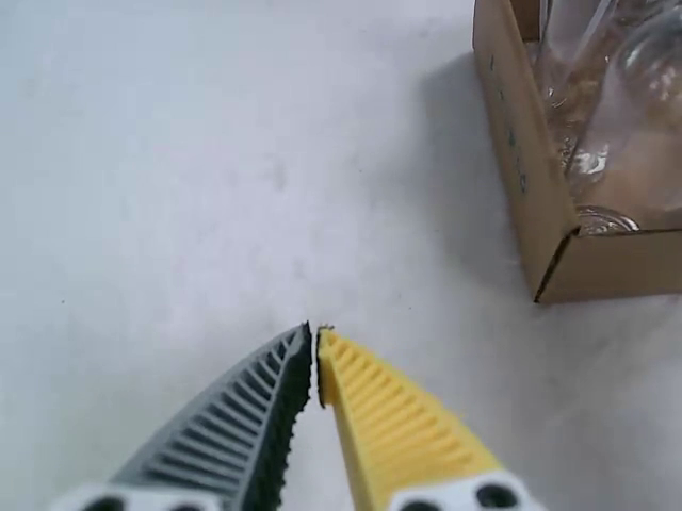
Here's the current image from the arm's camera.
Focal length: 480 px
point [338, 250] depth value (centimeters) ... 22.6
point [281, 307] camera depth (centimeters) ... 21.7
measured distance the box at [512, 161] to point [14, 258] (centimeters) ... 26.2
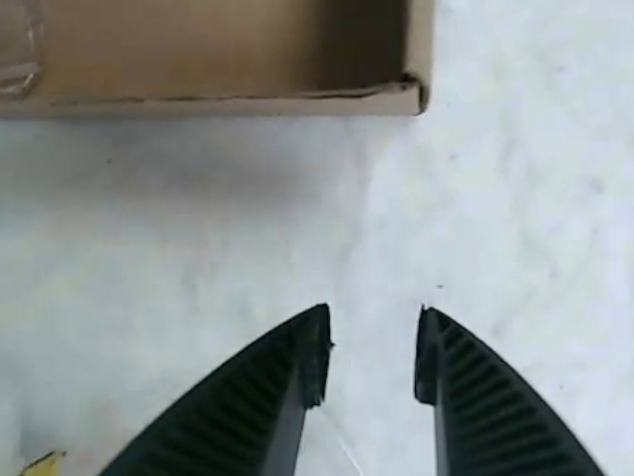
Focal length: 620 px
point [89, 149] depth value (centimeters) ... 19.4
point [328, 238] camera depth (centimeters) ... 17.9
measured distance point [618, 186] to point [328, 238] (centimeters) ... 8.1
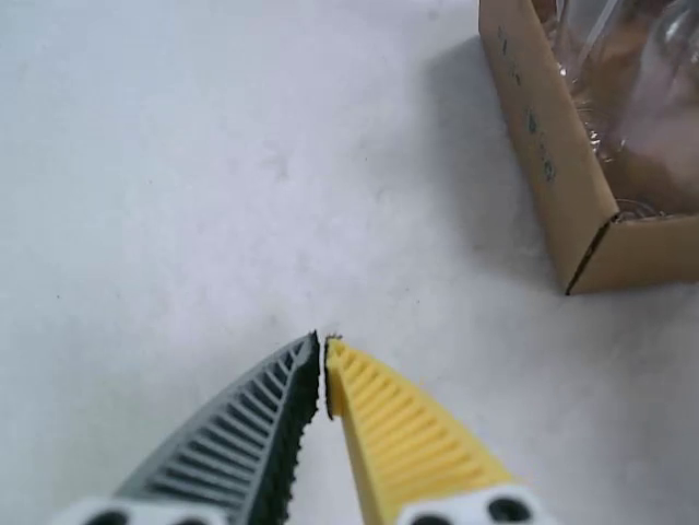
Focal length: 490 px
point [323, 481] depth value (centimeters) ... 17.5
point [557, 376] camera depth (centimeters) ... 17.6
measured distance point [102, 466] to the cardboard box at [545, 174] (centimeters) ... 21.0
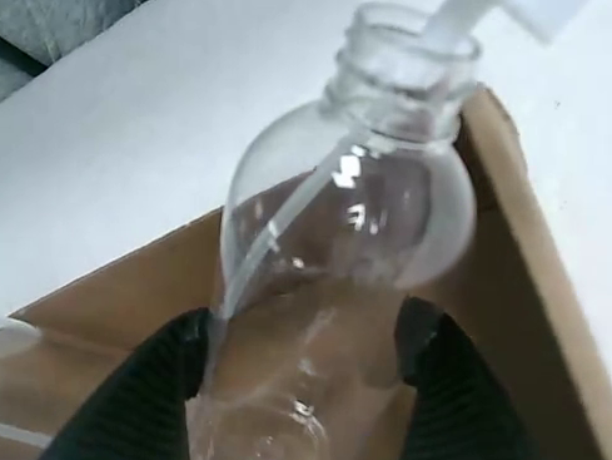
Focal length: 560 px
point [602, 251] depth value (centimeters) ... 14.1
point [164, 157] camera depth (centimeters) ... 25.4
measured distance point [164, 157] to point [8, 123] (centimeters) ... 14.3
